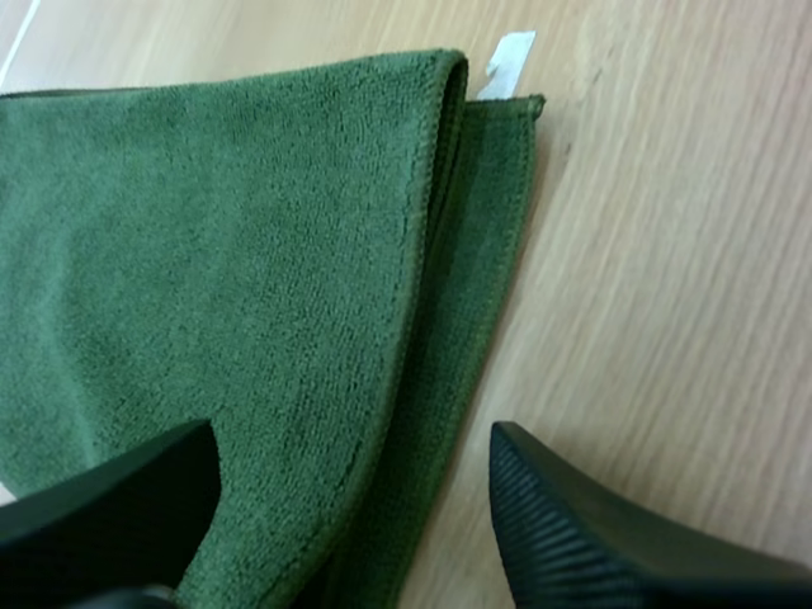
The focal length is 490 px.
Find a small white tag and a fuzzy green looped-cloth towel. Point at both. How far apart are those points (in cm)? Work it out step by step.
Small white tag: at (505, 64), depth ≈ 15.4 cm
Fuzzy green looped-cloth towel: at (272, 256), depth ≈ 16.2 cm
Offset across the image ≈ 9.6 cm
Depth offset = 16.2 - 15.4 = 0.8 cm
Total distance = sqrt(offset across the image^2 + depth offset^2) = sqrt(9.6^2 + 0.8^2) = 9.6 cm
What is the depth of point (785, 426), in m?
0.098
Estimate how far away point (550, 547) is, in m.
0.076
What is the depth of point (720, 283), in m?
0.109
